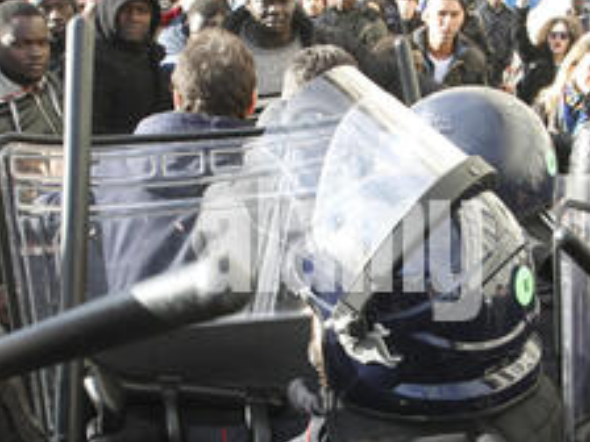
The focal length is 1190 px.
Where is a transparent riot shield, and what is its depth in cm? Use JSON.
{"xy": [198, 359], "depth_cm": 169.9}
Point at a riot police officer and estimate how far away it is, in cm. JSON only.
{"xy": [406, 406], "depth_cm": 135.3}
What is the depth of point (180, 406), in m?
1.698
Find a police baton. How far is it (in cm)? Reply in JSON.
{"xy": [77, 227], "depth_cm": 139.4}
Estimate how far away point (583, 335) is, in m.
1.557
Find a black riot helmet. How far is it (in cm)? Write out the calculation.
Position in the image: (414, 269)
Opposite edges: (351, 69), (464, 419)
Span in the image = √((464 - 351)² + (419 - 69)²) = 368 px
Real span ≈ 41.8 cm
Depth = focal length × real span / span in the image = 1190 × 41.8 / 368 = 135.2 cm
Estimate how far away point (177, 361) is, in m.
1.693
